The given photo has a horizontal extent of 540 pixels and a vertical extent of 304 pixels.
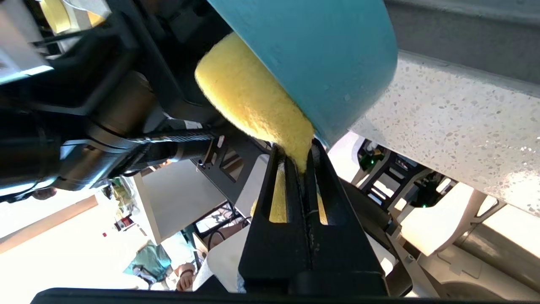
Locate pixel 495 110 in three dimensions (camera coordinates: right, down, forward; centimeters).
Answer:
(18.8, -3.5, 22.4)

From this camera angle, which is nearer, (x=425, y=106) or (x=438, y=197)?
(x=425, y=106)

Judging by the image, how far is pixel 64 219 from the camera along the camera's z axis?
304.7cm

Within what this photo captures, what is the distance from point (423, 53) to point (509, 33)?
135mm

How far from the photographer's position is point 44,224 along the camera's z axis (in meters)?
2.988

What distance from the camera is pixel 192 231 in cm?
191.3

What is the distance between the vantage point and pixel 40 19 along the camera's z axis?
3.299 ft

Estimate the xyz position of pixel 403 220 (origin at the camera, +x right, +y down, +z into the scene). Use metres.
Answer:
(0.519, 0.266, 1.057)

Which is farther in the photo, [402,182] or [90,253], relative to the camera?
[90,253]

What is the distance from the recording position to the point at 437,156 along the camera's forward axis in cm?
27.3

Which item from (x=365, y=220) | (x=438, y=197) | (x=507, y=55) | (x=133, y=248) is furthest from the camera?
(x=133, y=248)

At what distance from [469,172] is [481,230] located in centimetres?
110.4

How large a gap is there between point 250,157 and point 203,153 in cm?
11.2

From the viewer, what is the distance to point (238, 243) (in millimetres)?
305

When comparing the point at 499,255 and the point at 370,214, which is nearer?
the point at 370,214

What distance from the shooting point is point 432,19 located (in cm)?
36.6

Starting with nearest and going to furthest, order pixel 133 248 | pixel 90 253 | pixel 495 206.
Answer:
pixel 495 206 → pixel 90 253 → pixel 133 248

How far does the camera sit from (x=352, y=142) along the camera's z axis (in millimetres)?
1093

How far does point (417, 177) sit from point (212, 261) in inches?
32.70

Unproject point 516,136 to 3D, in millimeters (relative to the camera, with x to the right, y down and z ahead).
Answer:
(203, -13, 222)

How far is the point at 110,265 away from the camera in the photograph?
10.744 ft

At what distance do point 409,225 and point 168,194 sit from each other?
1.503m

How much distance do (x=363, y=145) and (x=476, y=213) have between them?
16.72 inches
